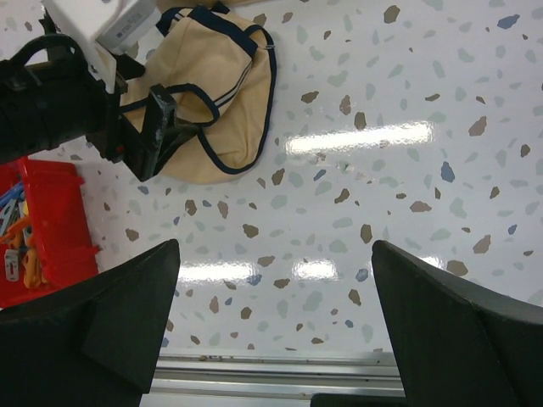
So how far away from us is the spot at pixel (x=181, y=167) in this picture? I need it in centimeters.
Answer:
Around 37.7cm.
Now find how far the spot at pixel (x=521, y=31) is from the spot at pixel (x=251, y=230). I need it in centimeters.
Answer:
Around 33.6cm.
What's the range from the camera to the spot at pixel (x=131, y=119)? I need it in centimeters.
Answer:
Around 37.6cm.
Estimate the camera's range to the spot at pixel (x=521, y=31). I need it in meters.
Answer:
Around 0.320m.
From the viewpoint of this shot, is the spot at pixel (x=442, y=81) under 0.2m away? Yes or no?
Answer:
No.
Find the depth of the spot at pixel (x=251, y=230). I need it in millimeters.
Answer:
Around 383mm.
